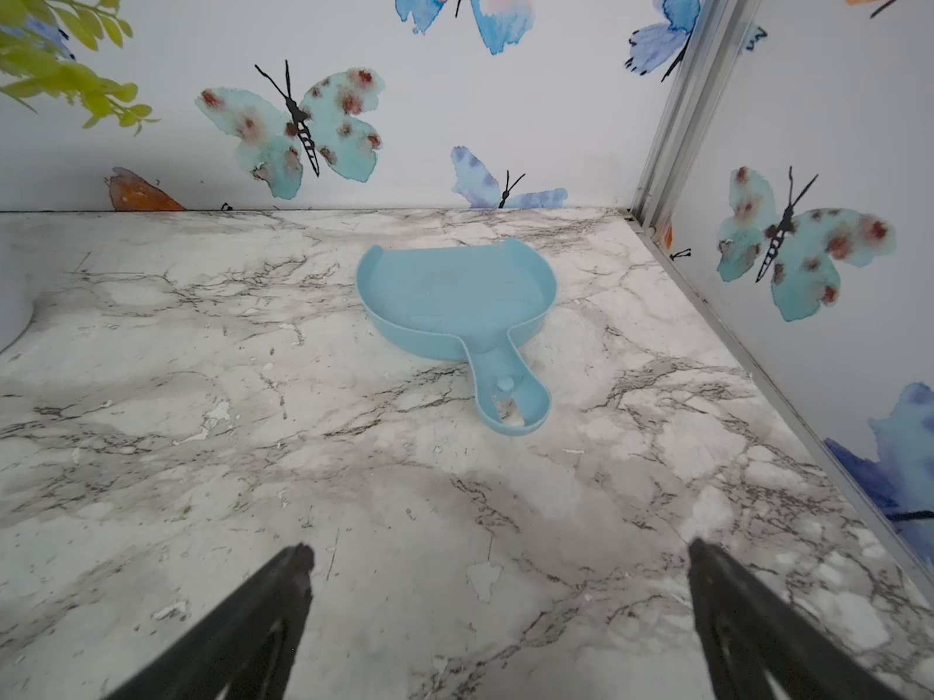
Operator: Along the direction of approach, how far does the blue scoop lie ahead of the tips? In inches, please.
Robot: 7.9 in
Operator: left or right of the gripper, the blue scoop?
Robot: left
